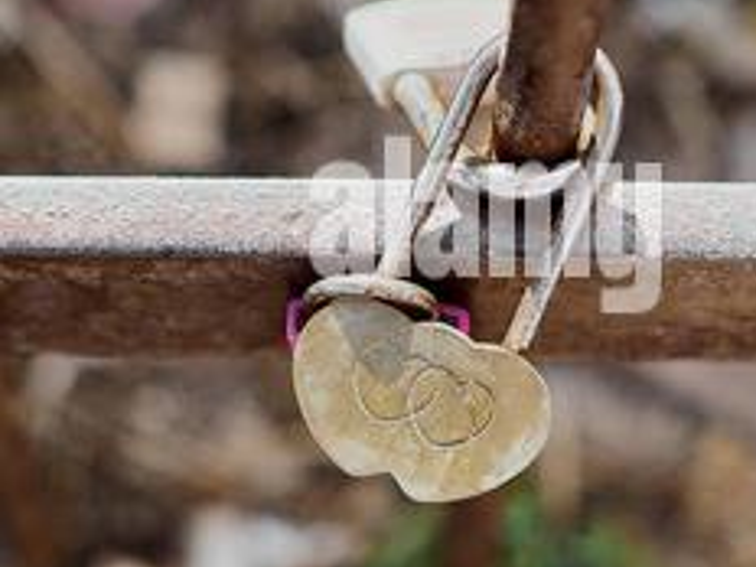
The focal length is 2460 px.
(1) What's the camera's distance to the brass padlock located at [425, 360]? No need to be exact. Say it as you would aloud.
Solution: Eighteen inches
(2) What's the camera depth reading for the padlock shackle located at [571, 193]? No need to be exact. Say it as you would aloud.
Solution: Eighteen inches
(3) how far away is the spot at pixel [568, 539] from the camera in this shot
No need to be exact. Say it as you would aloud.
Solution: Thirty inches
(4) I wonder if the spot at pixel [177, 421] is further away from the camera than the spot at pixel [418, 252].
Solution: Yes
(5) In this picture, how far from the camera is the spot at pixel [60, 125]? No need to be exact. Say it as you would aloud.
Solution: Thirty-three inches
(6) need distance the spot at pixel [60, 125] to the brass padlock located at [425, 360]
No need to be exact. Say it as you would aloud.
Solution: Sixteen inches
